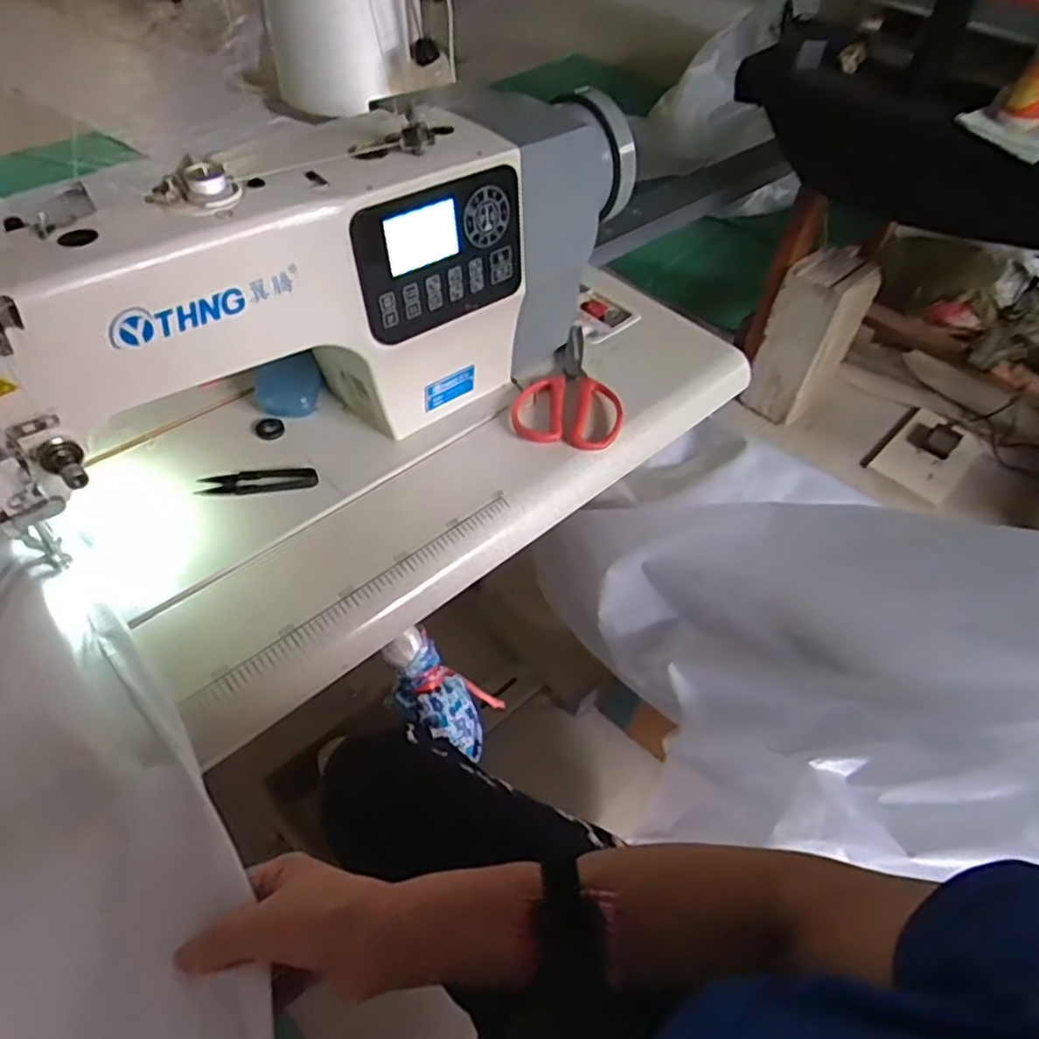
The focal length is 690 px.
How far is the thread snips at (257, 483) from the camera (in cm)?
58.3
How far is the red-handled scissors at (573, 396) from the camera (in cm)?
68.1
